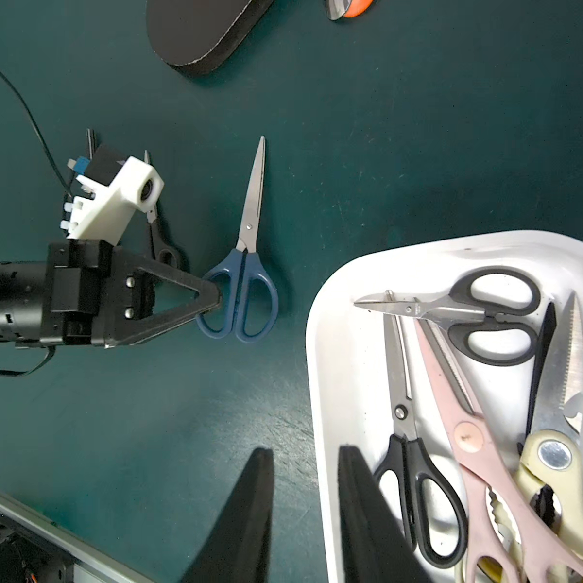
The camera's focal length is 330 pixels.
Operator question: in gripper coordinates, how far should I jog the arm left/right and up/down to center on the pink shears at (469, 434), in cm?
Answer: The gripper should go 10.9 cm right and 7.9 cm down.
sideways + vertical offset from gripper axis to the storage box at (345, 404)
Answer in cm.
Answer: Go 3.8 cm right and 8.9 cm down.
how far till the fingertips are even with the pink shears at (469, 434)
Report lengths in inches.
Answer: The pink shears at (469, 434): 3.2 in.
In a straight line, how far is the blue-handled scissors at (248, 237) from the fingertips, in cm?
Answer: I estimate 21.6 cm.
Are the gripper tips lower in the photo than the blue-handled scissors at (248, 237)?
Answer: Yep.
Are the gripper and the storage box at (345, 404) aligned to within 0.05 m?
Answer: Nope
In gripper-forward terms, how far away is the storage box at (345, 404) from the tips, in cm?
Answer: 11.4 cm more.
